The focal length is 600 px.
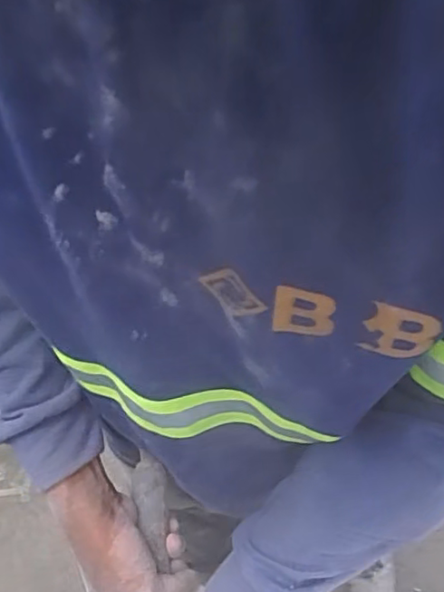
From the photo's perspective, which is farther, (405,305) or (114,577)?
(114,577)

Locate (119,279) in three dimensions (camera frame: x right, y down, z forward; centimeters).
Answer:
(-4.3, -0.5, 27.0)

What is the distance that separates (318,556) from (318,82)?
0.29 metres

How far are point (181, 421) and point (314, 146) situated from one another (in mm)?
228

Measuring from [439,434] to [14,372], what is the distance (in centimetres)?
29.0

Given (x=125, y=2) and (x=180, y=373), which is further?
(x=180, y=373)

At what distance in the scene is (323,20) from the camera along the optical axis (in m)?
0.17

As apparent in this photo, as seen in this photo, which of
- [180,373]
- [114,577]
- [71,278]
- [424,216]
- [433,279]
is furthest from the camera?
[114,577]

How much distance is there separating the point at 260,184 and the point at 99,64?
57mm

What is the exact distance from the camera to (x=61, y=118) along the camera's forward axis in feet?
0.71

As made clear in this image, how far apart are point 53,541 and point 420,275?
150.0 centimetres

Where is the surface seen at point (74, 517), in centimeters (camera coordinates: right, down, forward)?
(-10.7, 16.2, 43.3)

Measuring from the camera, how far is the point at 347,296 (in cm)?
23.0

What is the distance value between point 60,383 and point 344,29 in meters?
0.34

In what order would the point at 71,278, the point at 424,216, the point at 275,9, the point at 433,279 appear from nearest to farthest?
the point at 275,9, the point at 424,216, the point at 433,279, the point at 71,278

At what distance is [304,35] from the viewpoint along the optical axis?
0.17m

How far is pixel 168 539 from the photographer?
46.8 cm

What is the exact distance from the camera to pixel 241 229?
0.22m

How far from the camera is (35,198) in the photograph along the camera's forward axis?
0.804 feet

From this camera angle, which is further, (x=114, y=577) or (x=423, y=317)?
(x=114, y=577)

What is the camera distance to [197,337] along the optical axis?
0.29 m

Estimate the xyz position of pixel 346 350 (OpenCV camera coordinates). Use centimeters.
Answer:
(5.5, 2.4, 25.8)

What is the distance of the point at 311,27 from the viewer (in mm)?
167
